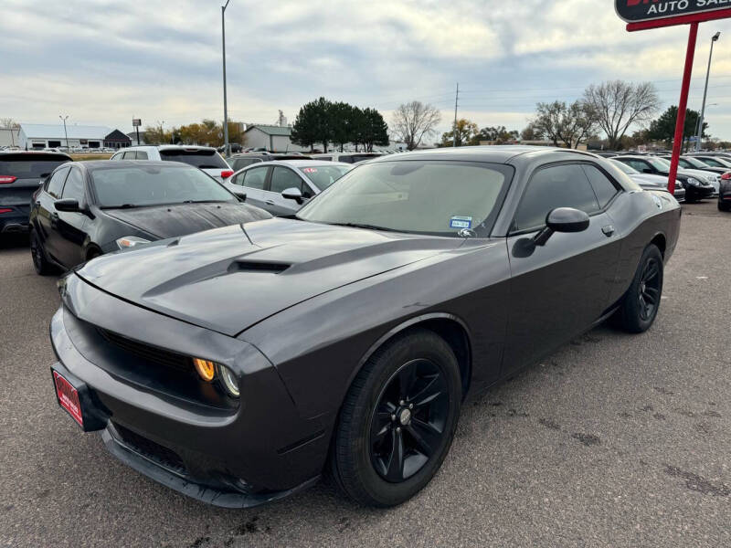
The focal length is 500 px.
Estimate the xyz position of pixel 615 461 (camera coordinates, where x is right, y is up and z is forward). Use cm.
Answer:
(122, -91, 244)

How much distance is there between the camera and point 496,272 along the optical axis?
2.42 metres

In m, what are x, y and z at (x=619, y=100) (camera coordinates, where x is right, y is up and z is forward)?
(34.29, 23.33, 67.44)

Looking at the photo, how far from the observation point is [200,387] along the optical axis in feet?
5.67

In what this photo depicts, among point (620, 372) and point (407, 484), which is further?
point (620, 372)

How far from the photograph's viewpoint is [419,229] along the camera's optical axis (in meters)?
2.69

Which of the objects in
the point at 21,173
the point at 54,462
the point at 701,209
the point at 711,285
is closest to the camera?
the point at 54,462

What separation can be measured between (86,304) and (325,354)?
3.70 feet

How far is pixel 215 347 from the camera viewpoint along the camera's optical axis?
164cm

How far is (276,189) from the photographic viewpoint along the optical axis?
8.65 meters

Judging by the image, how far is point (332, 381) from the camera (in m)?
1.75

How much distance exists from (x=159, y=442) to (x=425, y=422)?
1.09 metres

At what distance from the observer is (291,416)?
1.67m

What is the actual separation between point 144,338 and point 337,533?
3.47 ft

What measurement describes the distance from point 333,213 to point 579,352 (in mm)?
2196

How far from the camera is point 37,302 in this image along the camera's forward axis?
16.8 ft

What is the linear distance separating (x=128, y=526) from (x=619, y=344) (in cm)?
357

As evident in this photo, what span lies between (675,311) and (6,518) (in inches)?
208

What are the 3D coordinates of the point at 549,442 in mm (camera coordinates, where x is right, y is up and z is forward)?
(960, -879, 2609)

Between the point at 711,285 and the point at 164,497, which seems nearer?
the point at 164,497

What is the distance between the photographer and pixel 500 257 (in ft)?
8.14

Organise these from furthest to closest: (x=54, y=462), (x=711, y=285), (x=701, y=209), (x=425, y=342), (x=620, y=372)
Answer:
(x=701, y=209)
(x=711, y=285)
(x=620, y=372)
(x=54, y=462)
(x=425, y=342)

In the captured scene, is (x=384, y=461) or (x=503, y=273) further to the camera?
(x=503, y=273)
